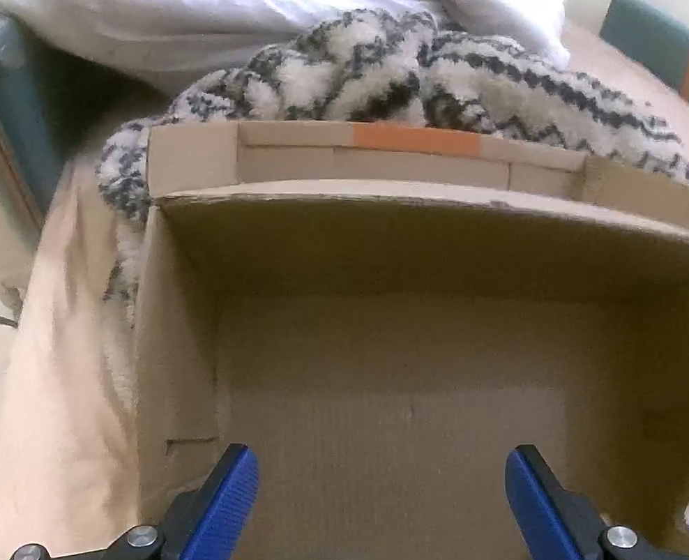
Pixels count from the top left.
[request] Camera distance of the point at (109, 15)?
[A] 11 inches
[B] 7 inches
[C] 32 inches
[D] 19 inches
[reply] A
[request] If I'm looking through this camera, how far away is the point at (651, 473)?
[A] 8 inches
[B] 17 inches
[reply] A
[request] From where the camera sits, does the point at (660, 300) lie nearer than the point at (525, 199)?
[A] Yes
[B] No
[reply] B
